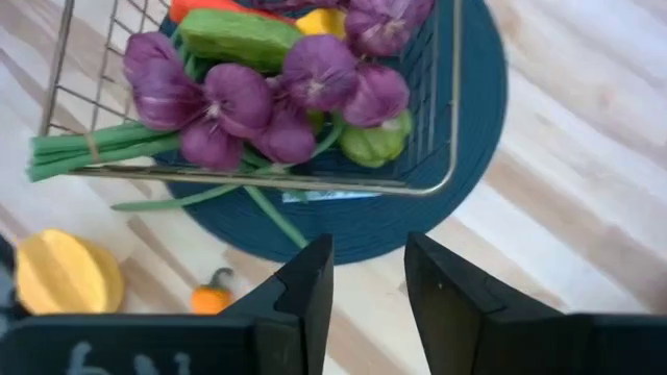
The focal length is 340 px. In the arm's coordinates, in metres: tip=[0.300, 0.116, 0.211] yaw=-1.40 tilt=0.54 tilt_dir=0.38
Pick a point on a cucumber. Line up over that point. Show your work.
Cucumber: at (248, 40)
Where the gripper would land: (374, 246)
Offset right in the picture ≈ -0.104 m
Offset up in the picture ≈ 0.173 m
Picture right, in the arm's axes = (cos(yaw), sin(yaw)) = (cos(-1.40), sin(-1.40)) = (0.170, -0.985)
Picture up, in the arm's axes = (-sin(yaw), cos(yaw)) = (0.985, 0.170)
Move = offset right × picture right + offset up × picture up = -0.104 × (0.170, -0.985) + 0.173 × (0.985, 0.170) = (0.153, 0.132) m
Goal = tip + move = (0.300, 0.116) + (0.153, 0.132) = (0.453, 0.248) m
Length of the move = √(0.153² + 0.132²) = 0.202 m
Lined up before the move (within 0.02 m)? 0.202 ≥ 0.02, so no
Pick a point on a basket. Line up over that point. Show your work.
Basket: at (424, 64)
Where the gripper would land: (374, 246)
Offset right in the picture ≈ 0.054 m
Offset up in the picture ≈ 0.186 m
Picture right, in the arm's axes = (cos(yaw), sin(yaw)) = (cos(-1.40), sin(-1.40)) = (0.170, -0.985)
Picture up, in the arm's axes = (-sin(yaw), cos(yaw)) = (0.985, 0.170)
Move = offset right × picture right + offset up × picture up = 0.054 × (0.170, -0.985) + 0.186 × (0.985, 0.170) = (0.192, -0.022) m
Goal = tip + move = (0.300, 0.116) + (0.192, -0.022) = (0.492, 0.094) m
Length of the move = √(0.192² + (-0.022)²) = 0.193 m
Lined up before the move (within 0.02 m)? 0.193 ≥ 0.02, so no
